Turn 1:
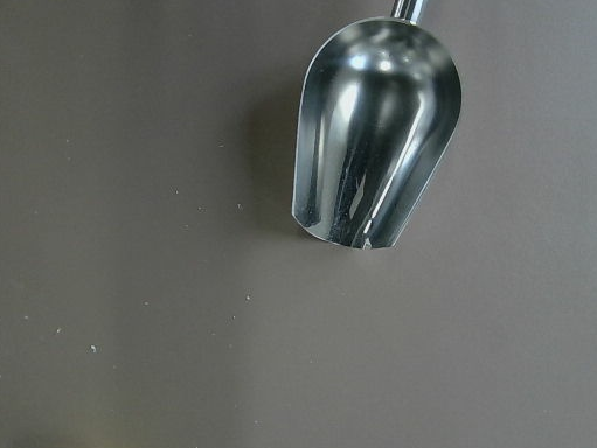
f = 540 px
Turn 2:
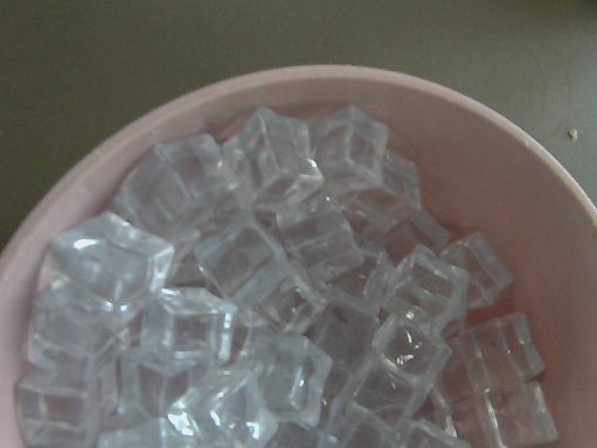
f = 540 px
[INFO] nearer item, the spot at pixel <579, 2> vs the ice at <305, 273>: the ice at <305, 273>
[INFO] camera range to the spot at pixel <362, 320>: 20.8 cm
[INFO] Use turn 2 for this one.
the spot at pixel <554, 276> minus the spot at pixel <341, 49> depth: -5.6 cm
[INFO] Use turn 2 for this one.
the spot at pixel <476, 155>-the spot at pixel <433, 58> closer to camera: the spot at pixel <476, 155>
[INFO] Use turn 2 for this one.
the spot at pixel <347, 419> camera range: 21.0 cm
